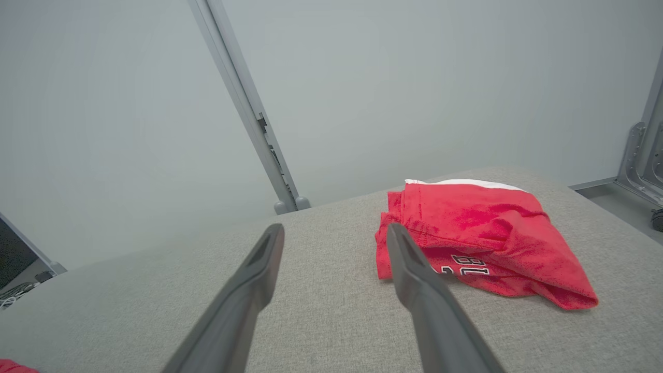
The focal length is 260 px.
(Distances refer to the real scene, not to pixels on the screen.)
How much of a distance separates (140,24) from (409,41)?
62.3 centimetres

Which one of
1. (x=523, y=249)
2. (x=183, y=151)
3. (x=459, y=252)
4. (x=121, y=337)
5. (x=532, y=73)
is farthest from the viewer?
(x=183, y=151)

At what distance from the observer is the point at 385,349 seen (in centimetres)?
20.6

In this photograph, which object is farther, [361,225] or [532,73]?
[532,73]

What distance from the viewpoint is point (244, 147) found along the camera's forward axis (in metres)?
0.722

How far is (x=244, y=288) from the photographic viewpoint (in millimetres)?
74

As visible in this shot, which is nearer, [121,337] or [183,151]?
[121,337]

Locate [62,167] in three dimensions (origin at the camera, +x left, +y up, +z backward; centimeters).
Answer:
(81.8, 12.3, -75.8)

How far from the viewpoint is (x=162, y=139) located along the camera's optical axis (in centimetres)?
71.3

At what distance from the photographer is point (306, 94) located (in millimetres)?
642

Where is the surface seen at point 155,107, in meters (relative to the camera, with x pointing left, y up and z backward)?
(0.460, 0.264, -0.669)

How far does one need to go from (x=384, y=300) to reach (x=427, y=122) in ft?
1.841

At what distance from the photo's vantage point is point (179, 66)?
61.7 centimetres

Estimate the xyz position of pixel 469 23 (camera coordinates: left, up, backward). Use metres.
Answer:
(-0.311, 0.408, -0.549)

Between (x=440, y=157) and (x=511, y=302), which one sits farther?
(x=440, y=157)

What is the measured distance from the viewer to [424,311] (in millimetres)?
70

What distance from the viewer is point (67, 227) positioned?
34.68 inches

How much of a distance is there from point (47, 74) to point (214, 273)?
76.7cm

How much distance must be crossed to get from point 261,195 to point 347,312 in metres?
0.616

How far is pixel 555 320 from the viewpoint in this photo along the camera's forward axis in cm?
18.8

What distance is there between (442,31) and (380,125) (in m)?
0.242

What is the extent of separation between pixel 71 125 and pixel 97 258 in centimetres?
52.6

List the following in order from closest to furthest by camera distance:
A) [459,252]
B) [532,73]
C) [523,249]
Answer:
[523,249] → [459,252] → [532,73]
